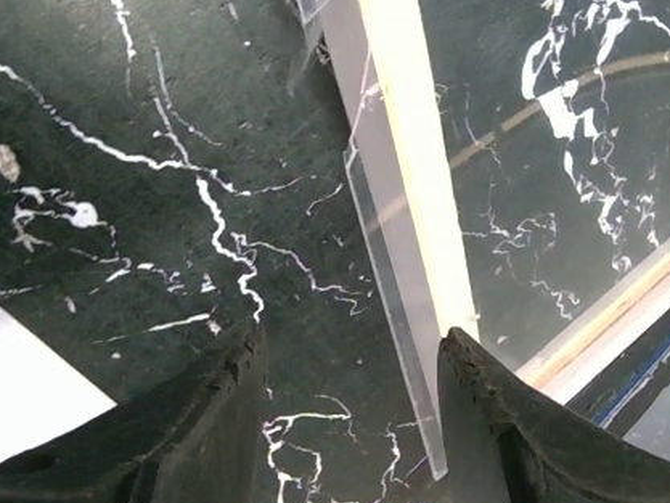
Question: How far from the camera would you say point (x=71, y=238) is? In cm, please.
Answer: 15.9 cm

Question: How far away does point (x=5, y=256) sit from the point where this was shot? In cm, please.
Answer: 15.2 cm

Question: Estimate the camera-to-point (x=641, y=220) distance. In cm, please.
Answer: 32.4 cm

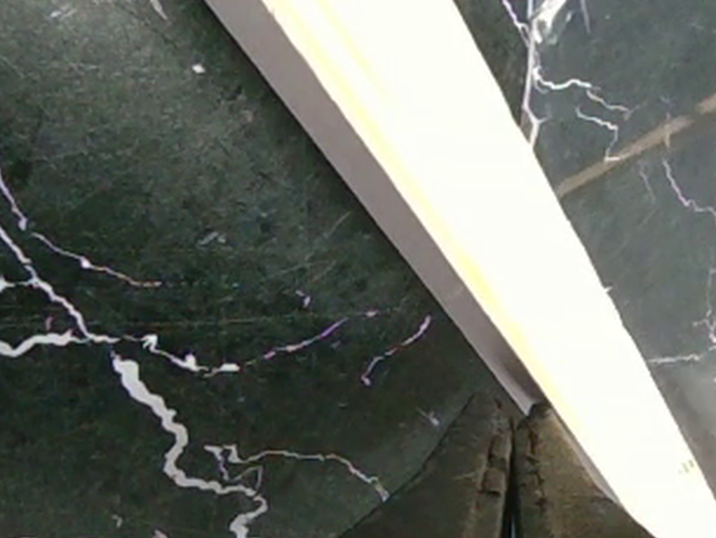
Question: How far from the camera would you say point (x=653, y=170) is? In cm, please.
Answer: 15.9 cm

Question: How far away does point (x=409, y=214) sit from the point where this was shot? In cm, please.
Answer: 13.0 cm

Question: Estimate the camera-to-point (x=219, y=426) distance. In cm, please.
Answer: 13.4 cm

